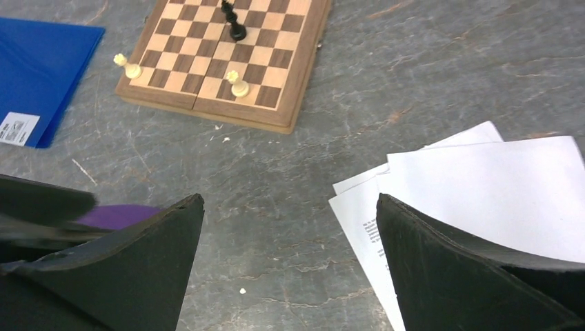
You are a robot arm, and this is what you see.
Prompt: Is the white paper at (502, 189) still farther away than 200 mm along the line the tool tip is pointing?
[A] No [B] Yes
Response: [A]

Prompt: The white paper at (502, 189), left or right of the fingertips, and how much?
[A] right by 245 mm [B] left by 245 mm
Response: [A]

